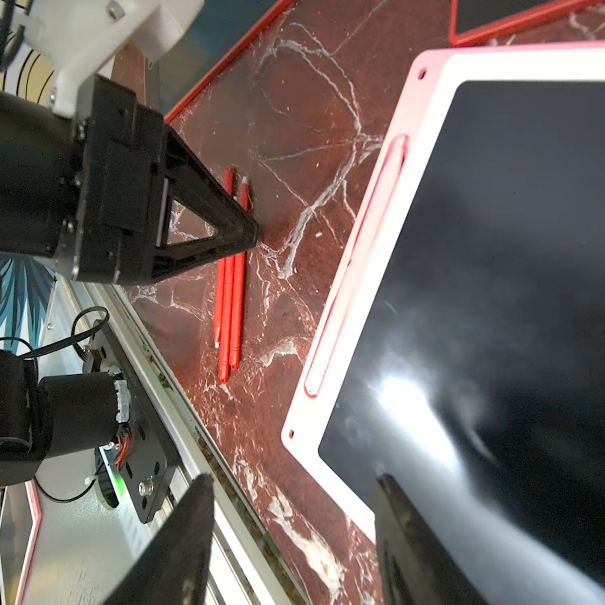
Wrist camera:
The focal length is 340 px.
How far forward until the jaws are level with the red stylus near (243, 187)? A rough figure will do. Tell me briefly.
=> Around 17 cm forward.
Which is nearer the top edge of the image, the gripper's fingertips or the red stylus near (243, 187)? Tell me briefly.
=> The red stylus near (243, 187) is closer to the top edge than the gripper's fingertips.
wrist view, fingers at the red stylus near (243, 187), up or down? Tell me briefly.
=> Up.
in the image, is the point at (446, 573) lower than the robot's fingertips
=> Yes.
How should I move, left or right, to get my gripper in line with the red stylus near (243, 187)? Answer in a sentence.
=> For the red stylus near (243, 187), it's left.
